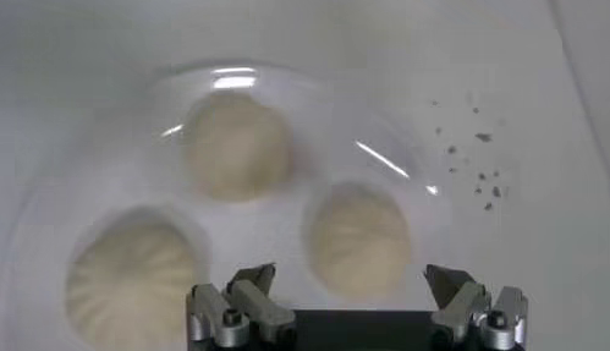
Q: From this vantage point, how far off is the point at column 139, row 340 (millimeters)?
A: 276 millimeters
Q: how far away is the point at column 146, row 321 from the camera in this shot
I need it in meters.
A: 0.280 meters
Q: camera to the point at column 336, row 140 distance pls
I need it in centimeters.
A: 32.9 centimeters
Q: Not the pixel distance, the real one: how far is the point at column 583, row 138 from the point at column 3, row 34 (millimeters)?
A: 512 millimeters
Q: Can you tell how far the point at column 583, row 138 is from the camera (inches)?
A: 15.0 inches
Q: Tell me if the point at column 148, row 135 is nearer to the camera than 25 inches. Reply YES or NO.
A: YES
